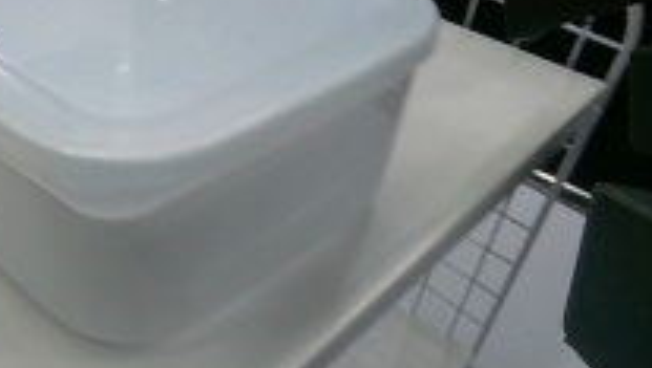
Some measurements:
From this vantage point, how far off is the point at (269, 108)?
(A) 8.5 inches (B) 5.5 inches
B
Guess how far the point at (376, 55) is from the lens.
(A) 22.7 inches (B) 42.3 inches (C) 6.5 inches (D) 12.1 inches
C
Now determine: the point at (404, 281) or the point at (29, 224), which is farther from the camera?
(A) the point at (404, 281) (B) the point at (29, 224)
A
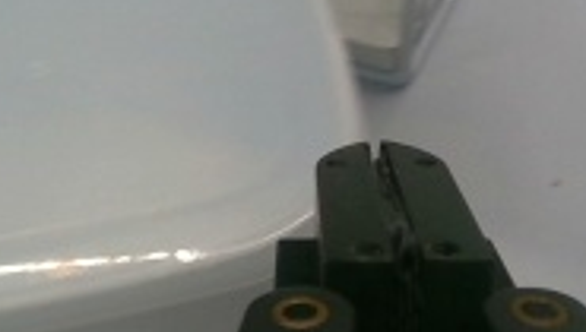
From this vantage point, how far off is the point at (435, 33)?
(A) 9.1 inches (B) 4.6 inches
A
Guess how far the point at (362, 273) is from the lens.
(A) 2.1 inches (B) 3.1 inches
B
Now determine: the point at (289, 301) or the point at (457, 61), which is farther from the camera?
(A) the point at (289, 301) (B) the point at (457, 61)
B
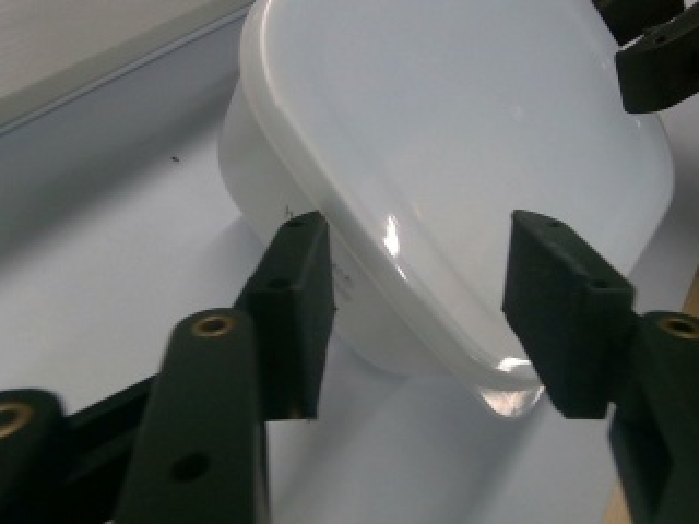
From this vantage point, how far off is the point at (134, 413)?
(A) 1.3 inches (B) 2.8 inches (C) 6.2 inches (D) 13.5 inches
B
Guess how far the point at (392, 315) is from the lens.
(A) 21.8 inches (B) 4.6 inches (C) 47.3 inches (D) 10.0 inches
B
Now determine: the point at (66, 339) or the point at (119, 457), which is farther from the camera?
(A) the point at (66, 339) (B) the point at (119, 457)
A
